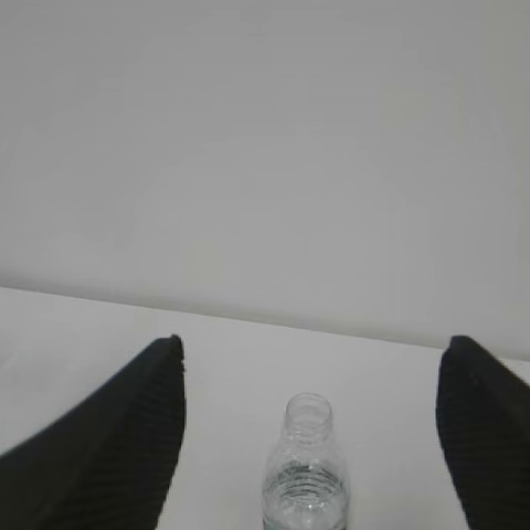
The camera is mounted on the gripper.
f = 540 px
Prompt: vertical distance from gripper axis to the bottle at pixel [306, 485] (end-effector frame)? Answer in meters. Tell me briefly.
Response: I'd say 0.214 m down.

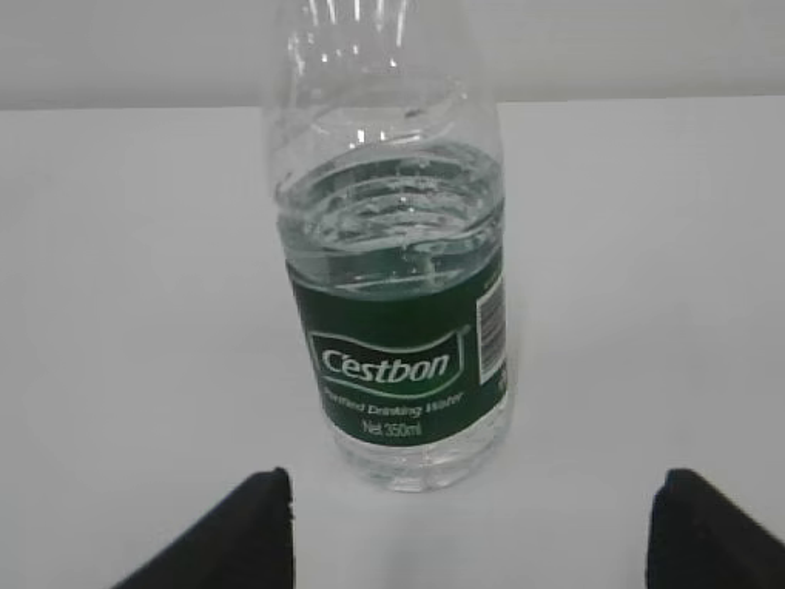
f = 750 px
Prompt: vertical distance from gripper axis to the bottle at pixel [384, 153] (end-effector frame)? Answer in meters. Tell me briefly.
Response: I'd say 0.040 m up.

